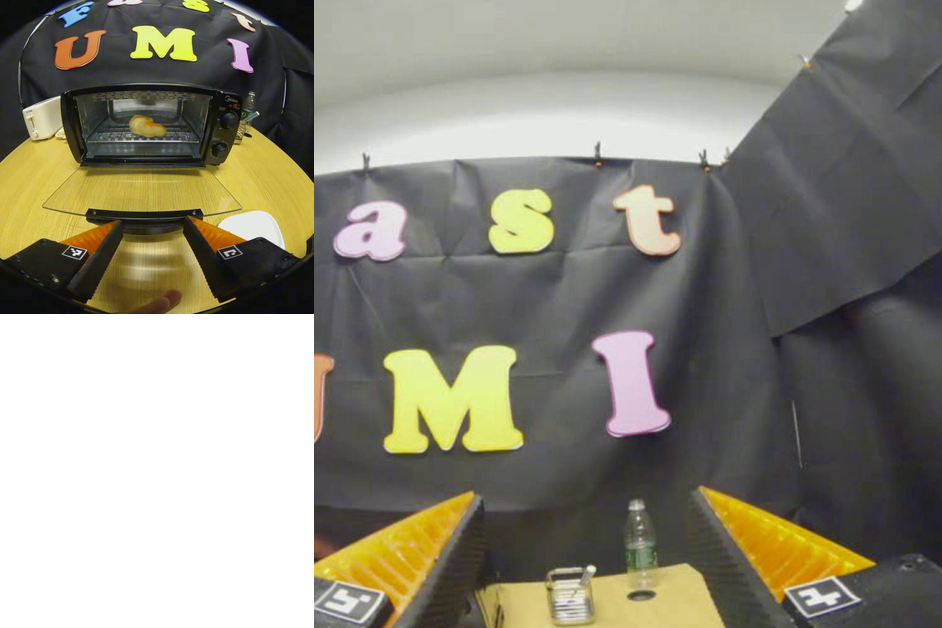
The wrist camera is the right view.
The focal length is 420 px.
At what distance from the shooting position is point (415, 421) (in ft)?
2.90

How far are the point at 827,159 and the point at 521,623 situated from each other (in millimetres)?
1340

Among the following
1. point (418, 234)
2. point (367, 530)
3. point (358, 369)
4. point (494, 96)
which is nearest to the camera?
point (367, 530)

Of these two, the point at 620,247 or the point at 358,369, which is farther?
the point at 620,247

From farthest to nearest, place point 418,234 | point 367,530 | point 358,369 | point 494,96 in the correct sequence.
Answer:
point 494,96
point 418,234
point 358,369
point 367,530

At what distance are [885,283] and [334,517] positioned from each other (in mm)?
1417

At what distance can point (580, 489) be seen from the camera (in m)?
0.92

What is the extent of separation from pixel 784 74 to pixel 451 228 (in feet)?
8.24

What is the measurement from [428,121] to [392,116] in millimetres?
226

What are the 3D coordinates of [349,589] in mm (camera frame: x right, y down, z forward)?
(-61, 70, 55)

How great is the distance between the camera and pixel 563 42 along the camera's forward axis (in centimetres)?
186.8

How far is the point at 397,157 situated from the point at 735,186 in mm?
1248

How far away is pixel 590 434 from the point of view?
3.182ft

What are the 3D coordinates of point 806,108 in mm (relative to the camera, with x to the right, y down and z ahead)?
(529, -667, 956)

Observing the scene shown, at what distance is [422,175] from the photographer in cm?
121.2

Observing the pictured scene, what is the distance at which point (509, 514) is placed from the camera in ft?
2.76

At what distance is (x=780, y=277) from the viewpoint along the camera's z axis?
3.705ft

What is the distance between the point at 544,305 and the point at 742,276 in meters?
0.61

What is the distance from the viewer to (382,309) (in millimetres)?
984

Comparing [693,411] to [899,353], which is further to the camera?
[693,411]

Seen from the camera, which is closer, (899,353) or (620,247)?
(899,353)

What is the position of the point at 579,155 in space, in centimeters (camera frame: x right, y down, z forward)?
(-16.7, -68.6, 143.9)

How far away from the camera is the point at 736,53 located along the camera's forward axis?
2046 mm
